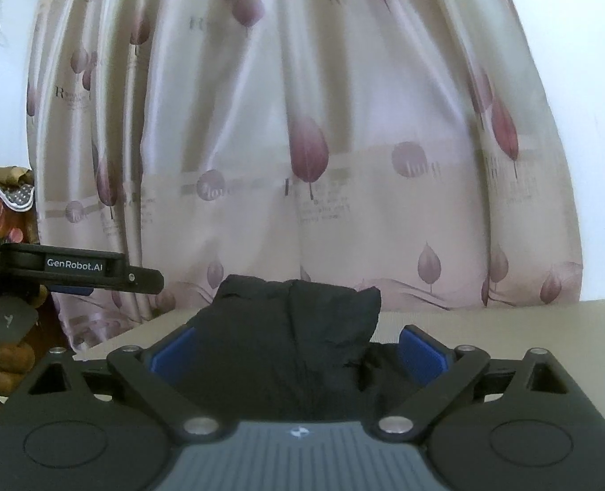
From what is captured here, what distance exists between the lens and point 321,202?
2.239ft

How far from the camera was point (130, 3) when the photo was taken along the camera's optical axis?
751 millimetres

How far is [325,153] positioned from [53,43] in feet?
3.921

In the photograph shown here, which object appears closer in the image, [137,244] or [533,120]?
[533,120]

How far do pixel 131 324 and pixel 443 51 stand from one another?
107.4 cm

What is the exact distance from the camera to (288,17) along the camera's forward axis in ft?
2.019

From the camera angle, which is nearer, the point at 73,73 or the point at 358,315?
the point at 358,315

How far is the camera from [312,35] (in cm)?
62.6

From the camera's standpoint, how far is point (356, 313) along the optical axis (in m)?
0.352

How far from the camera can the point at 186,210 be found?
2.620 feet

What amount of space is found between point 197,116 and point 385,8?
53.9 cm

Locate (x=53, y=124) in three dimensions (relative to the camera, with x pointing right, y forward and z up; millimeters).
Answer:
(-877, 872, 431)

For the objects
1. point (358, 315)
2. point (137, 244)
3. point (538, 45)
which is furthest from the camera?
point (137, 244)

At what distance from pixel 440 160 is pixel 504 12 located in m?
0.417

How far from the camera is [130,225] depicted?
31.42 inches

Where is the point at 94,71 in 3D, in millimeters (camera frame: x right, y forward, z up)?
(-651, 788, 551)

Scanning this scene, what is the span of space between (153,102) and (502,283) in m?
0.923

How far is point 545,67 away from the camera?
532 millimetres

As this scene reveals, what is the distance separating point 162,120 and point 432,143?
2.096ft

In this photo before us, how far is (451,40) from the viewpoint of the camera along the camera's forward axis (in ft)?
1.801

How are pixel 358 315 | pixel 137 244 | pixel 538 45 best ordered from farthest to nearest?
1. pixel 137 244
2. pixel 538 45
3. pixel 358 315

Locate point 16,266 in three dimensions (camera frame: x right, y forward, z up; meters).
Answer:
(-0.138, 0.116, -0.010)

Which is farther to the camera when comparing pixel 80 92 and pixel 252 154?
pixel 80 92
